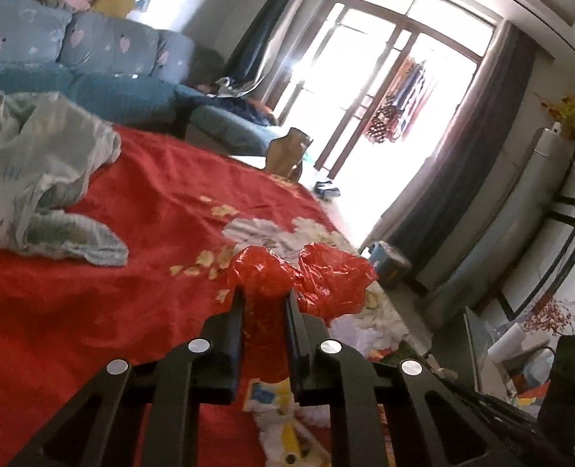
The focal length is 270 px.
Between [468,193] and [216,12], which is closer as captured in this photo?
[468,193]

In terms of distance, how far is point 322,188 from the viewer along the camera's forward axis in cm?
135.5

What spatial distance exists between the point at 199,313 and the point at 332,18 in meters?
3.066

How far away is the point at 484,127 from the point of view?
1.524m

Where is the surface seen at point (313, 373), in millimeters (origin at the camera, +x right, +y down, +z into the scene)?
(8, 41, 70)

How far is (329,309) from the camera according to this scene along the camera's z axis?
13.8 cm

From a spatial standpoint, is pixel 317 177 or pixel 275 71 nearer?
pixel 317 177

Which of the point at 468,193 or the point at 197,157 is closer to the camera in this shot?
the point at 197,157

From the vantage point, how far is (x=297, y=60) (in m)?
2.383

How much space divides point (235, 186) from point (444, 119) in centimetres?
270.0

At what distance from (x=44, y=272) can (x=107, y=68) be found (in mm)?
2366

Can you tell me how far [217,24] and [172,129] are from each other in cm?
181.1

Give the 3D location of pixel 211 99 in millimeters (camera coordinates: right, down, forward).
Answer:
(-613, -1113, 1950)

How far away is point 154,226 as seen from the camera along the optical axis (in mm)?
284

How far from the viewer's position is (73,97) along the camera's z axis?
1034 millimetres

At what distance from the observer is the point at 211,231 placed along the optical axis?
0.323 m

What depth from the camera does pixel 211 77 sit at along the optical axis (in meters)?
2.482

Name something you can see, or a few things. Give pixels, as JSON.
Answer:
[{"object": "thin red bag", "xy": [301, 279]}]
